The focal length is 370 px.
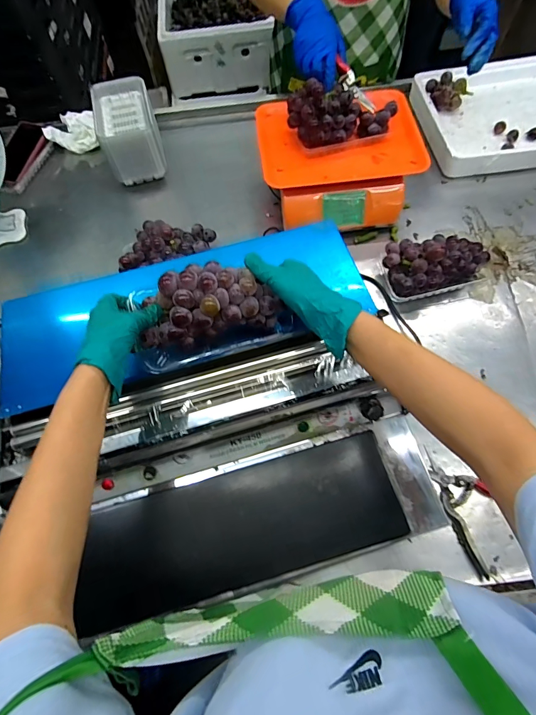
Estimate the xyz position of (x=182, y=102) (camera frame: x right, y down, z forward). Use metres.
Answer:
(-0.355, -1.063, 1.562)

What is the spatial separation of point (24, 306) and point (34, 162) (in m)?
0.60

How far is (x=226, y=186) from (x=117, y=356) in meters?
0.66

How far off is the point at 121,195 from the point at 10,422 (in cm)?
61.4

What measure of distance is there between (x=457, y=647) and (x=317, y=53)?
0.88m

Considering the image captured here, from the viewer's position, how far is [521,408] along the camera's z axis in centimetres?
62.8

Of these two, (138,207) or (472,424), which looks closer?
(472,424)

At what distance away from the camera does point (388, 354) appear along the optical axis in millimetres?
341

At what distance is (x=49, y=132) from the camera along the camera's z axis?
35.89 inches

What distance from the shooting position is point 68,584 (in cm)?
28.0

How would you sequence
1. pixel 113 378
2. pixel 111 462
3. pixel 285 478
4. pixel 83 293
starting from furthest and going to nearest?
pixel 83 293 > pixel 285 478 > pixel 111 462 > pixel 113 378

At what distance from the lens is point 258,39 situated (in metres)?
1.44

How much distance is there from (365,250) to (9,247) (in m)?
0.77

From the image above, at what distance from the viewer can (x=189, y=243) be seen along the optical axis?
0.71m

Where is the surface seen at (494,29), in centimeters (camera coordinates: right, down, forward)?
(41.0, -59.5, 68.1)

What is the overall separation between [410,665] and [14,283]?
2.851 ft

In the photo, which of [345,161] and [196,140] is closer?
[345,161]

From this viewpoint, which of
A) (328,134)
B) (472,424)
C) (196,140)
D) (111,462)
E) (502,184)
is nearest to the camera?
(472,424)

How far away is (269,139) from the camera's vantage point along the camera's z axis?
744 millimetres

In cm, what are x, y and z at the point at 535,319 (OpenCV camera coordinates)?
(49.4, -6.9, 69.1)

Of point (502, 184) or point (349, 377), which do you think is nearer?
point (349, 377)

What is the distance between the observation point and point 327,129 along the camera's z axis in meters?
0.68

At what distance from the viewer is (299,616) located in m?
0.24
